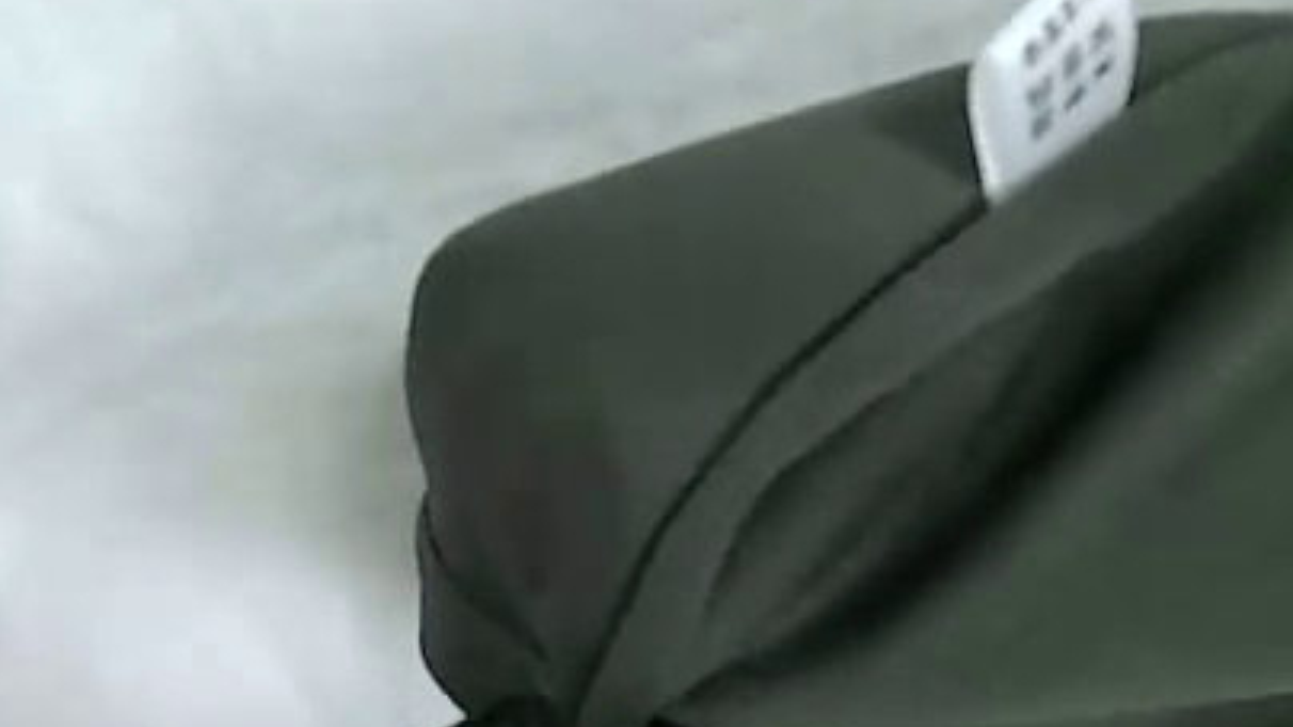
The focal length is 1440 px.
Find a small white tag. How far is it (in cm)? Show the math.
Position in the image: (1054, 75)
Edges: (974, 146), (1131, 5)
Span in pixels = sqrt((1131 - 974)^2 + (146 - 5)^2) = 211 px
True span ≈ 1.9 cm
Distance = focal length * true span / span in pixels = 1440 * 1.9 / 211 = 13.0 cm
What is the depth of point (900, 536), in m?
0.159
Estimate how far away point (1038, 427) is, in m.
0.156
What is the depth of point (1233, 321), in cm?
15.0
